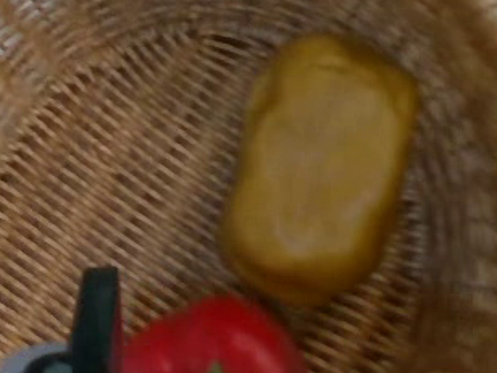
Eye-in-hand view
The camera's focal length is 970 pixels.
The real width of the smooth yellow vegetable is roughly 5.0 cm.
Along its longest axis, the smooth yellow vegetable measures 8.5 cm.
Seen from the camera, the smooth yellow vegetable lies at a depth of 30.9 cm.
